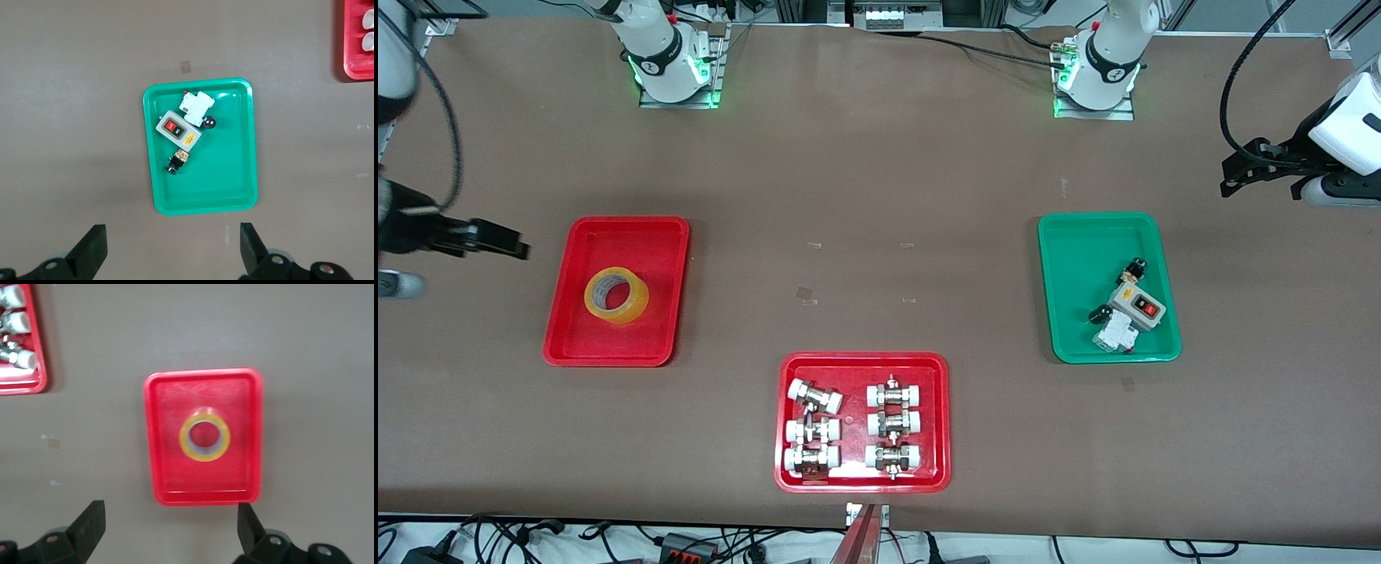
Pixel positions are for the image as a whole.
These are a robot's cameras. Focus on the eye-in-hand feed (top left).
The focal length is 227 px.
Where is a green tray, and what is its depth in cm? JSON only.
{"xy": [234, 174], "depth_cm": 59.3}
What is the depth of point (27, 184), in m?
0.607
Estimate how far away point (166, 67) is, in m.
0.562
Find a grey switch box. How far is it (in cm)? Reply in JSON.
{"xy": [178, 129], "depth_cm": 52.9}
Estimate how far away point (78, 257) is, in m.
0.114
